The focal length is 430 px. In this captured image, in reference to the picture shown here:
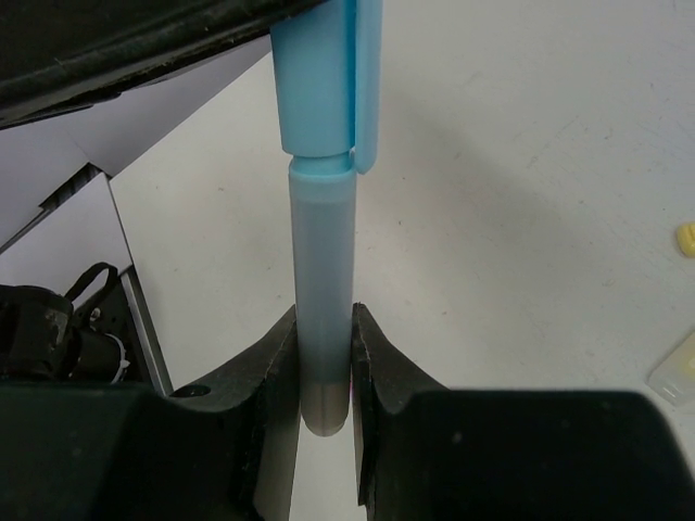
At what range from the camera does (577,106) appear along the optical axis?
0.365 m

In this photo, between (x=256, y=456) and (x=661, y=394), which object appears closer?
(x=256, y=456)

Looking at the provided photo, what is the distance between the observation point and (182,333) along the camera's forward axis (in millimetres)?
427

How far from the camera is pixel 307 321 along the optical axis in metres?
0.106

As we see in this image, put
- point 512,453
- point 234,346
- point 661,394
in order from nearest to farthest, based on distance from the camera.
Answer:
1. point 512,453
2. point 661,394
3. point 234,346

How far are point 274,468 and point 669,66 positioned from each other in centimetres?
44.1

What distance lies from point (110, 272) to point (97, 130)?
0.723 ft

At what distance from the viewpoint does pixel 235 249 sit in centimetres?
44.6

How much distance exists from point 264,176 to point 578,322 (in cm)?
33.9

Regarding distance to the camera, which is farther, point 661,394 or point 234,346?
point 234,346

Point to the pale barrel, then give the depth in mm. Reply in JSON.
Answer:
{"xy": [323, 261], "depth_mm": 96}

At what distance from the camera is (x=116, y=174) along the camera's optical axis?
0.630m

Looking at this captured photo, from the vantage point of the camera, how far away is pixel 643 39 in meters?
0.368

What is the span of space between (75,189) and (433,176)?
0.518 m

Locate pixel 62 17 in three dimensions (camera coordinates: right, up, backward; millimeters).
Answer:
(-46, 40, -68)

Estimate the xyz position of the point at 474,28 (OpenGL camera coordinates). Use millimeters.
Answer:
(133, 252, -445)

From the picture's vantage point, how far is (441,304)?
13.41 inches

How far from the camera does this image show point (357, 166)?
8.9 cm
